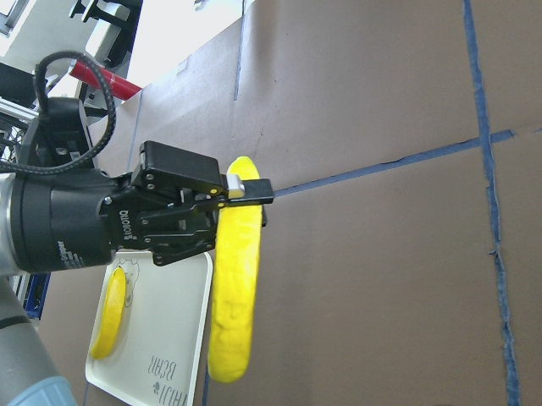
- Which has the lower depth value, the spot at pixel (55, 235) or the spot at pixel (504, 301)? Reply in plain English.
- The spot at pixel (55, 235), it seems.
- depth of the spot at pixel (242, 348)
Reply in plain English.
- The camera is 286 millimetres from the spot at pixel (242, 348).
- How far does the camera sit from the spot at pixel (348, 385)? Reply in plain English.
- The spot at pixel (348, 385) sits about 413 millimetres away.
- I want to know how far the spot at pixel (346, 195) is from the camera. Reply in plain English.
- Depth: 482 millimetres.
